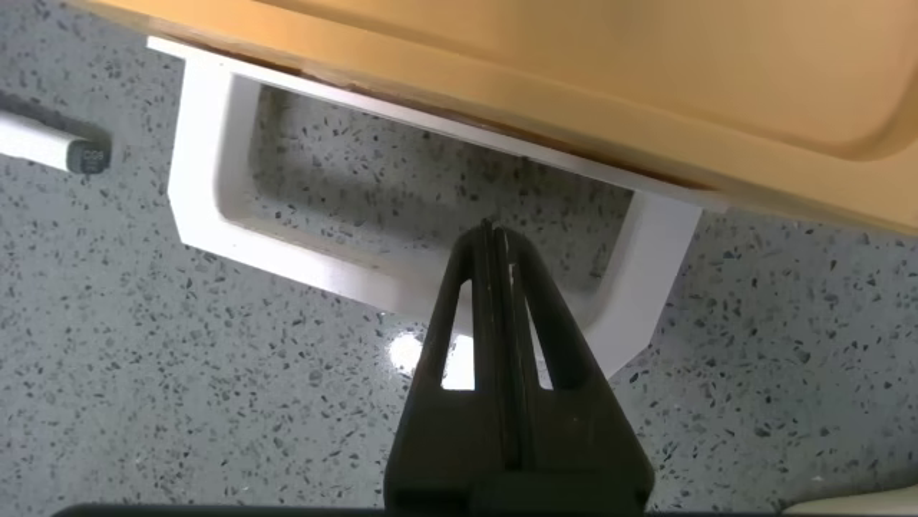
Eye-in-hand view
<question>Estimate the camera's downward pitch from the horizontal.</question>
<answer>78 degrees.</answer>
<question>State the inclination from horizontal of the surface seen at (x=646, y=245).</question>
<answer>2 degrees.</answer>
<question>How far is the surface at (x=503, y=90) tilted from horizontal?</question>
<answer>8 degrees.</answer>
